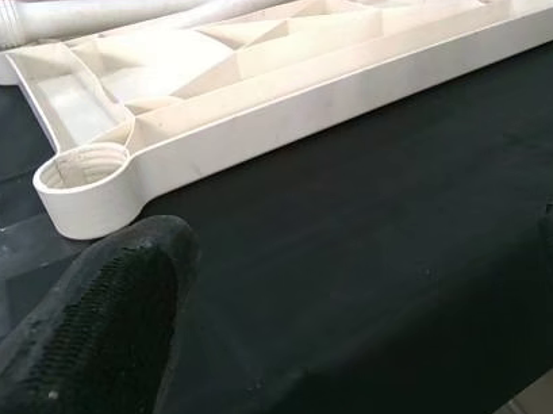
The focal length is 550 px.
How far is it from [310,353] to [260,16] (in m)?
0.408

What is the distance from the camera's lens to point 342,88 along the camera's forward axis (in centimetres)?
36.6

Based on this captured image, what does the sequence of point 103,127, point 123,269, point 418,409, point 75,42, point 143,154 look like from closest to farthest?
point 123,269 → point 418,409 → point 143,154 → point 103,127 → point 75,42

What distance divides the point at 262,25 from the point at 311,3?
3.21 inches

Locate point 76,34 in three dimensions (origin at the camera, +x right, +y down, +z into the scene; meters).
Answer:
(-0.194, -0.169, 0.555)

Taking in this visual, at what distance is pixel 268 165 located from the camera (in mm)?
347

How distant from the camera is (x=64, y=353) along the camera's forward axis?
67mm

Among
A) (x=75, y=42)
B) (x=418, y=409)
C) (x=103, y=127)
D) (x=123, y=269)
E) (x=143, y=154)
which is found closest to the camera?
(x=123, y=269)

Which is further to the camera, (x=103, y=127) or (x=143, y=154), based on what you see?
(x=103, y=127)

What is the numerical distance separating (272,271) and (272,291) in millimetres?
14

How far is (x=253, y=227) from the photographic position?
0.971 ft

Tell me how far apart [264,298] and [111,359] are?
0.183m

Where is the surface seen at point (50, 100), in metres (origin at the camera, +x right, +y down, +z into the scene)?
(-0.189, -0.090, 0.484)

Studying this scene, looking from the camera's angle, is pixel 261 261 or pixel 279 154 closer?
pixel 261 261

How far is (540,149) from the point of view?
32.2cm

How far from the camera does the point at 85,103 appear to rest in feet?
1.536

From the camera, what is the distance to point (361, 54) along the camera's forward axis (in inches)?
16.52

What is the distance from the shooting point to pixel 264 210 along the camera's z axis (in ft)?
1.013

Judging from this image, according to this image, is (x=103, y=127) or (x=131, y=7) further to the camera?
(x=131, y=7)

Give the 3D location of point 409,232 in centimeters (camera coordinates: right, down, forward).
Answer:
(6.8, 1.3, 27.5)

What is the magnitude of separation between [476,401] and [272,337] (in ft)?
0.359

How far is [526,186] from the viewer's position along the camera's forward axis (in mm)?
294

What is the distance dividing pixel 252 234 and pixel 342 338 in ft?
0.278
